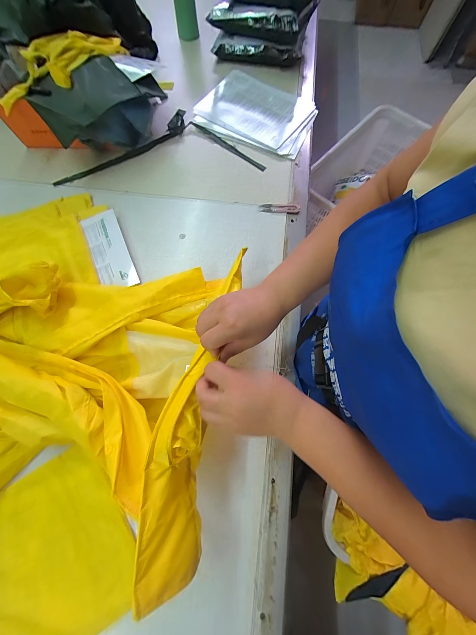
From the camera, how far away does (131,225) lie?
1.919 feet

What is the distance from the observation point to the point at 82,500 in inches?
16.27

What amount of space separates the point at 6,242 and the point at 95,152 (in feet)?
1.109

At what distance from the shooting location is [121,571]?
383mm

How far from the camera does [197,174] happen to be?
0.648 metres

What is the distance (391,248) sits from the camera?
173mm

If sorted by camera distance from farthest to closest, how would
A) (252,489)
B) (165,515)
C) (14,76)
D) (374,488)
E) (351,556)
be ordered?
(351,556)
(14,76)
(252,489)
(165,515)
(374,488)

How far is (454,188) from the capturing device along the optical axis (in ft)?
0.483

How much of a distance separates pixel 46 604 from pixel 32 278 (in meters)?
0.537

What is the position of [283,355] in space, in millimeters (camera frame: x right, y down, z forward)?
(94, 78, 492)

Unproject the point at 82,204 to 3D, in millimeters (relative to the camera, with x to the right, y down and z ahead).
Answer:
(-383, -277, 581)

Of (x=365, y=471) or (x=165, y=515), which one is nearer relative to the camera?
(x=365, y=471)

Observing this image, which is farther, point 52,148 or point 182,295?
point 52,148

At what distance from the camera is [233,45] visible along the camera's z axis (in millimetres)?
805

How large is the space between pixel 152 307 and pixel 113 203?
355mm

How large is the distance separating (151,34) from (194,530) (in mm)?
1249

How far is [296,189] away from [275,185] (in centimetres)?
5.7

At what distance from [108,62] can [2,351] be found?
0.688 metres

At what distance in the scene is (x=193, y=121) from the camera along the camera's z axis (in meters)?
0.689

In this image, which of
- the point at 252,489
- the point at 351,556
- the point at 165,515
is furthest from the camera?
the point at 351,556

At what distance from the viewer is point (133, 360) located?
435 mm

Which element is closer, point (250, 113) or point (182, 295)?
point (182, 295)

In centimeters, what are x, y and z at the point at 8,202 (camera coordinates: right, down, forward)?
(-61.4, -30.8, 63.2)
